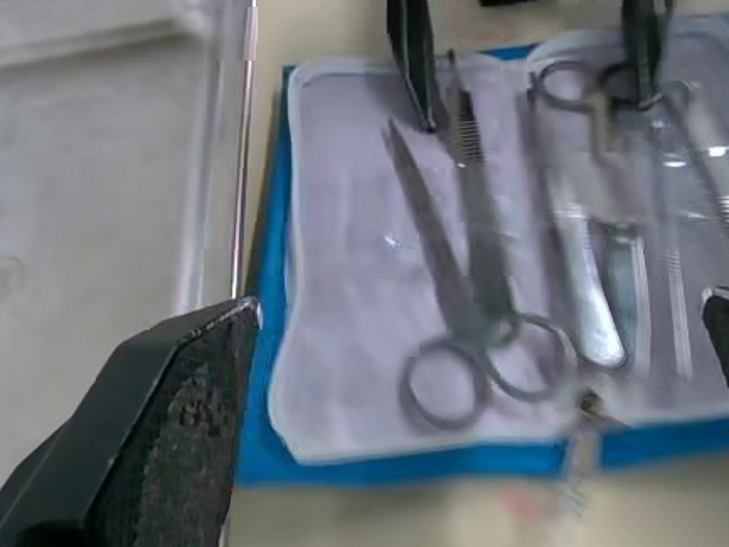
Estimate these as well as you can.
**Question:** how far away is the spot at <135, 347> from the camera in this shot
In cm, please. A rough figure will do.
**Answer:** roughly 8 cm

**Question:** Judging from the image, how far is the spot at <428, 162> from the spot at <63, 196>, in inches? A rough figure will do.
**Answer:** roughly 5 in

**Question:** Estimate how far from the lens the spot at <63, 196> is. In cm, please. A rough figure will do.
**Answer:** roughly 25 cm

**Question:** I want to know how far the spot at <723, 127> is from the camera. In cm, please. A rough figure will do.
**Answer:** roughly 20 cm

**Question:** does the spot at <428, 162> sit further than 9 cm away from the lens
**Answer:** yes

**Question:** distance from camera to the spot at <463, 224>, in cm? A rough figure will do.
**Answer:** roughly 19 cm

